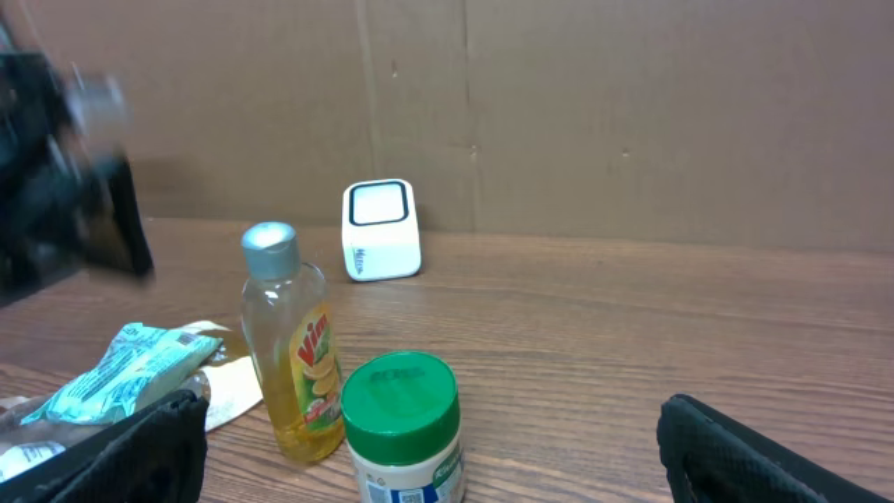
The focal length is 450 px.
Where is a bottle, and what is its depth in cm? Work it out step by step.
Pixel: (287, 329)
Opposite edges: (251, 349), (332, 334)
Size in pixels = √((332 - 251)² + (349 - 334)²) = 82 px
Physical size ≈ 5.0 cm
Depth = focal length · physical size / size in pixels = 450 · 5.0 / 82 = 27.4 cm
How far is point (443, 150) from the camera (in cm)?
62.2
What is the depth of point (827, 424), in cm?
30.7
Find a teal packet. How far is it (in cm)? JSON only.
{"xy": [154, 355], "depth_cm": 35.1}
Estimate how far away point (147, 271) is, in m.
0.277
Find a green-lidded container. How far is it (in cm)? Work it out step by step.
Pixel: (398, 393)
Opposite edges: (344, 415), (458, 402)
Size in pixels = √((458 - 344)² + (415 - 402)²) = 115 px
Physical size ≈ 6.0 cm
Depth = focal length · physical size / size in pixels = 450 · 6.0 / 115 = 23.5 cm
